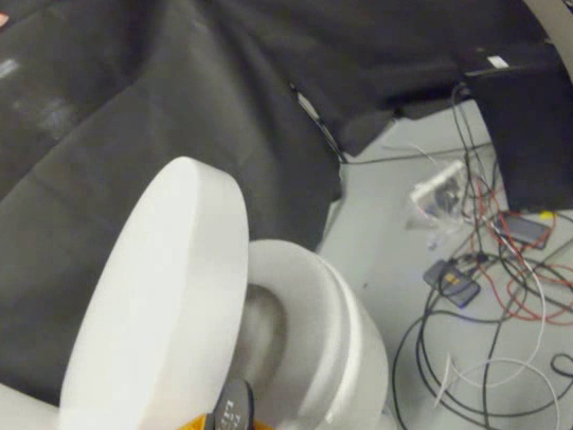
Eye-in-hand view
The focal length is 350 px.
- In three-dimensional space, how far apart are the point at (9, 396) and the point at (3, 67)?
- 723 millimetres
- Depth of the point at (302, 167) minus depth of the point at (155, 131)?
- 260 millimetres
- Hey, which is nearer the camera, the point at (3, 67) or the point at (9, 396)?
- The point at (9, 396)
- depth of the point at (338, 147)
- 1133 millimetres
